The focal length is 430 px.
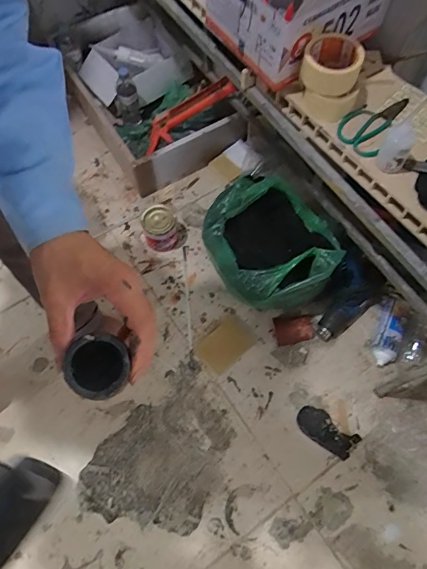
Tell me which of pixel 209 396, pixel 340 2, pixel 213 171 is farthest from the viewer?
pixel 213 171

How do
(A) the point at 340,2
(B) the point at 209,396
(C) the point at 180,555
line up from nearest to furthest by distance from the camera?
(A) the point at 340,2, (C) the point at 180,555, (B) the point at 209,396

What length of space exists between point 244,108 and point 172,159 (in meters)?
0.282

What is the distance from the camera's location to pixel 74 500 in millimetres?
983

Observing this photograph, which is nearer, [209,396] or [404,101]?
[404,101]

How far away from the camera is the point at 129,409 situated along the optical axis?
1073 mm

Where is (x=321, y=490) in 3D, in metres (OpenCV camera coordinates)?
(0.252, 0.484, 1.008)

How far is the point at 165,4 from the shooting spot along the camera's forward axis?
988 mm

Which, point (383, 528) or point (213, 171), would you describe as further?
point (213, 171)

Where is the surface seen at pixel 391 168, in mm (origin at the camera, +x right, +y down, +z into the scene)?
(302, -197, 731)

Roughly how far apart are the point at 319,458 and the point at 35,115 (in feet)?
3.142

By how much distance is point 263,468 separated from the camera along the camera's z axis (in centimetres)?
102.4

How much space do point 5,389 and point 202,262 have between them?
0.610 metres

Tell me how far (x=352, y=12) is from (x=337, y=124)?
0.186 meters

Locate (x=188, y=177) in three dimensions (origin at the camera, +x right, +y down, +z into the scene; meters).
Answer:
(-0.080, -0.336, 1.351)

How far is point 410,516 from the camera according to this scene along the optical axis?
1.001 meters

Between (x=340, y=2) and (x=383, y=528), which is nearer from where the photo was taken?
(x=340, y=2)

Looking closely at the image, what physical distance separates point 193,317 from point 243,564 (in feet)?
1.915

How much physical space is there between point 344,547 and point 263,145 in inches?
41.05

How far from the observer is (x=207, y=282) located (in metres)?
1.208

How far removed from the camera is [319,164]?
0.807 meters

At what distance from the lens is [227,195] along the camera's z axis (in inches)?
43.21

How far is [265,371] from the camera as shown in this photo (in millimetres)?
1114
